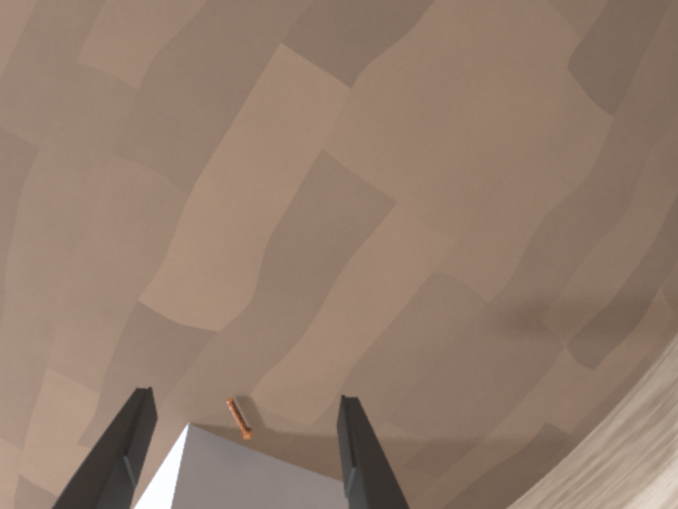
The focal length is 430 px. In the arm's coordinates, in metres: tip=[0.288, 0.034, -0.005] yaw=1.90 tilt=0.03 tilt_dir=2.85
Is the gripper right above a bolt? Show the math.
Bolt: at (239, 419)
Spot straight below the gripper: (252, 320)
Offset right in the picture ≈ -0.007 m
Offset up in the picture ≈ -0.061 m
Picture right, in the arm's axes = (cos(yaw), sin(yaw)) = (cos(1.90), sin(1.90)) = (-0.323, 0.946)
Picture up, in the arm's axes = (-sin(yaw), cos(yaw)) = (-0.946, -0.323)
Move = offset right × picture right + offset up × picture up = -0.007 × (-0.323, 0.946) + (-0.061) × (-0.946, -0.323) = (0.060, 0.013) m
New position = tip + move = (0.288, 0.034) + (0.060, 0.013) = (0.348, 0.047) m
Length of the move = √(0.060² + 0.013²) = 0.061 m
Lined up (within 0.02 m)? 0.061 ≥ 0.02, so no
